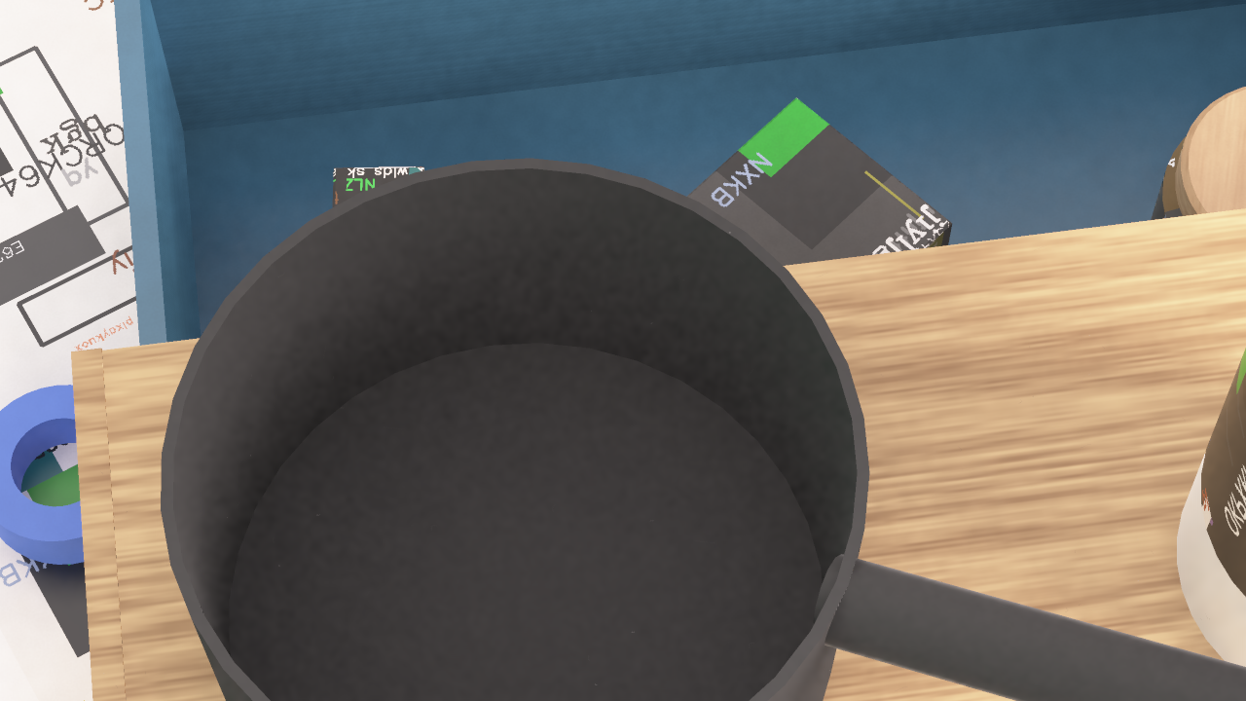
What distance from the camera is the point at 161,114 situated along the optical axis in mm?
979

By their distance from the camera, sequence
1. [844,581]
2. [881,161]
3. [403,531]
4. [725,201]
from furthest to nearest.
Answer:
[881,161] > [725,201] > [403,531] > [844,581]

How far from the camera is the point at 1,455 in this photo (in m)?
1.000

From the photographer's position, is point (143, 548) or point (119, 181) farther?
point (119, 181)

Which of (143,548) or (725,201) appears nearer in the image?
(143,548)

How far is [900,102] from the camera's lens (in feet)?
3.510

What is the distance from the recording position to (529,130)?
1065mm

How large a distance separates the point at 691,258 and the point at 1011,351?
0.381ft

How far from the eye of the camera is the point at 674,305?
0.808m

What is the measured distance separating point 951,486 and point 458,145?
294 millimetres

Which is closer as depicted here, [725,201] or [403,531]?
[403,531]

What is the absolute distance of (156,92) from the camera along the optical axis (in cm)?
97.0

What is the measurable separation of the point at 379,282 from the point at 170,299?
5.84 inches

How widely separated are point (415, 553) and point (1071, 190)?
334mm

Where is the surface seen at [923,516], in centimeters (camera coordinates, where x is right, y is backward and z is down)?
(8.2, -82.8, 4.5)

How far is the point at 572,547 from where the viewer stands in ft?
2.690

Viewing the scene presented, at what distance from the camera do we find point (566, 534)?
82.2 cm

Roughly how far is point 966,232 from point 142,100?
29.0cm

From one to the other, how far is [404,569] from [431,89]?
289 millimetres

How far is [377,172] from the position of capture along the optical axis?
95.4 centimetres

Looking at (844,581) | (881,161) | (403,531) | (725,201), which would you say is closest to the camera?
(844,581)

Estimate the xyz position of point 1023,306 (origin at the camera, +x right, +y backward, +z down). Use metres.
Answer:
(0.113, -0.857, -0.012)

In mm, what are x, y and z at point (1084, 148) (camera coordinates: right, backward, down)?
(161, -1061, -70)
